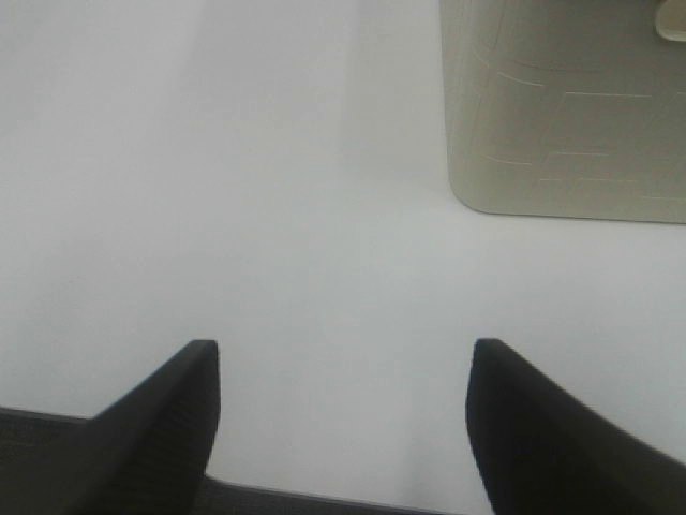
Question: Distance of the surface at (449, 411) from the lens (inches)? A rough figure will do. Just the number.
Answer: 13

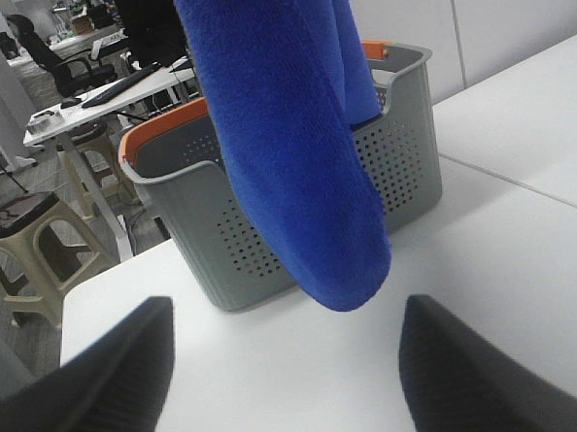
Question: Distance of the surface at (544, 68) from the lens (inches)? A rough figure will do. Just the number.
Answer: 34

